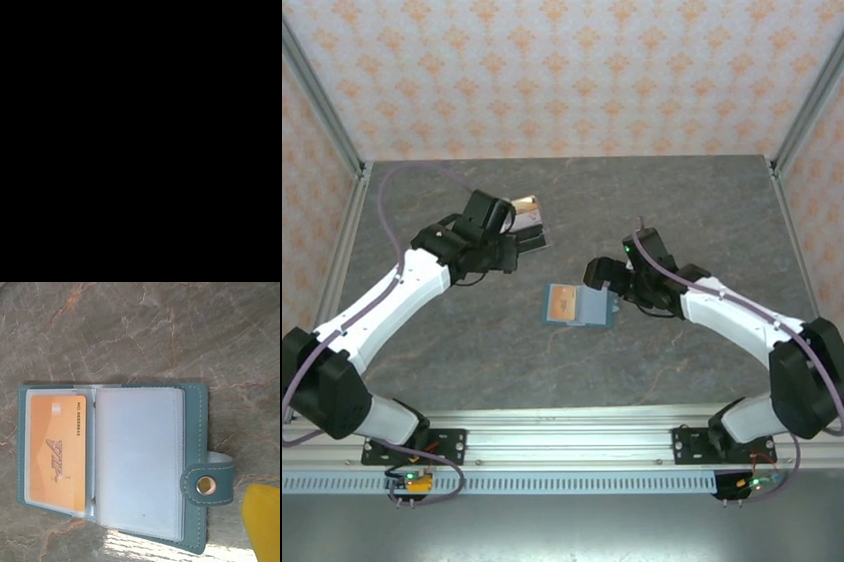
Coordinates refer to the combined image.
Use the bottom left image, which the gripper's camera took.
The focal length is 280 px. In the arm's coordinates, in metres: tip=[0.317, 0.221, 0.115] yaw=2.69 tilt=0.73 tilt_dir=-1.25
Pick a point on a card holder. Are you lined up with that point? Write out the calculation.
Card holder: pixel (187, 467)
Spot straight below the gripper: (183, 455)
Error right in the picture: about 0.004 m
Error up in the picture: about -0.006 m
Picture right, in the arm's axes = (cos(yaw), sin(yaw)) = (cos(2.69), sin(2.69)) = (-0.900, 0.436)
Picture up, in the arm's axes = (-sin(yaw), cos(yaw)) = (-0.436, -0.900)
Move = error right * picture right + error up * picture up = 0.004 * (-0.900, 0.436) + (-0.006) * (-0.436, -0.900) = (-0.001, 0.007) m
Target = tip + move = (0.317, 0.221) + (-0.001, 0.007) = (0.316, 0.228) m
Length of the move = sqrt((-0.001)^2 + 0.007^2) = 0.007 m
Lined up (within 0.02 m)? 0.007 < 0.02, so yes
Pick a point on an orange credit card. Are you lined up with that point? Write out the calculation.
Orange credit card: pixel (57, 452)
Spot straight below the gripper: (183, 455)
Error right in the picture: about -0.096 m
Error up in the picture: about -0.006 m
Picture right, in the arm's axes = (cos(yaw), sin(yaw)) = (cos(2.69), sin(2.69)) = (-0.900, 0.436)
Picture up, in the arm's axes = (-sin(yaw), cos(yaw)) = (-0.436, -0.900)
Move = error right * picture right + error up * picture up = -0.096 * (-0.900, 0.436) + (-0.006) * (-0.436, -0.900) = (0.089, -0.036) m
Target = tip + move = (0.317, 0.221) + (0.089, -0.036) = (0.406, 0.185) m
Length of the move = sqrt(0.089^2 + (-0.036)^2) = 0.096 m
Lined up (within 0.02 m)? 0.096 >= 0.02, so no
